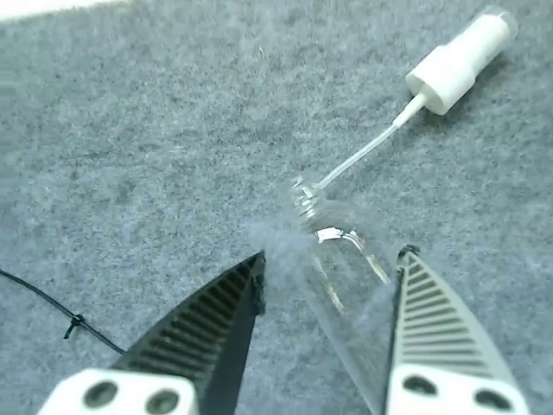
(1) Please report the distance between the lens and the surface at column 282, row 157.
Solution: 18.7 cm.
(2) Please report the distance between the lens and the surface at column 4, row 354.
Solution: 21.6 cm.
(3) Please report the distance between the lens and the surface at column 26, row 226.
Solution: 21.5 cm.
